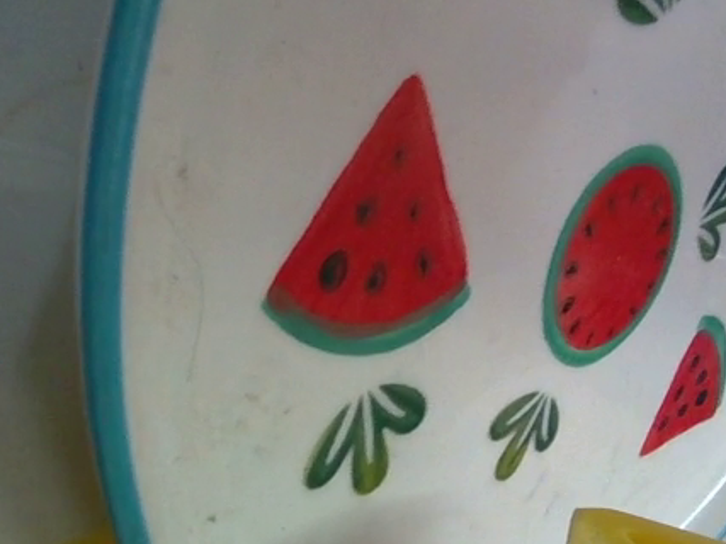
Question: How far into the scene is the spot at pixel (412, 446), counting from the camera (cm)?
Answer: 10.3cm

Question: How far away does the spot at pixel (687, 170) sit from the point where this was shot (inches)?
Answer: 5.0in

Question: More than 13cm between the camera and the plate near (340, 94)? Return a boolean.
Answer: false

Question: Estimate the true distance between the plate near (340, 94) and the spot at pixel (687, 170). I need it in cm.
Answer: 8.2cm

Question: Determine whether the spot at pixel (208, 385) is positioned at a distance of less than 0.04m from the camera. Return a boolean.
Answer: false

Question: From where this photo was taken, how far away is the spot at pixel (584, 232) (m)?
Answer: 0.113m

